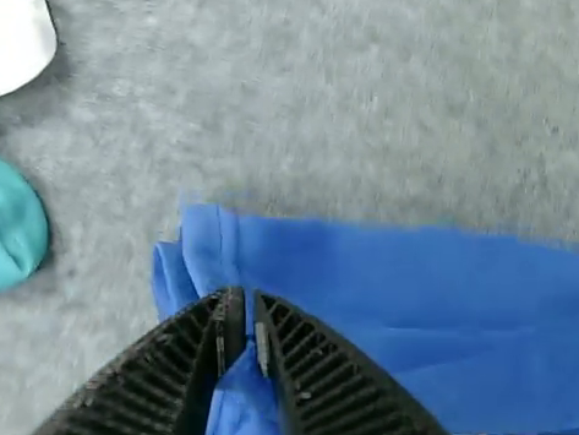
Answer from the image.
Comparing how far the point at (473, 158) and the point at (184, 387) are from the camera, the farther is the point at (473, 158).
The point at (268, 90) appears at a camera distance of 9.4 inches.
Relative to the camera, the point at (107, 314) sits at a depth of 8.9 inches.
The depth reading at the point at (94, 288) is 8.9 inches.
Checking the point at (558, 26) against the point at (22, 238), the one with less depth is the point at (22, 238).
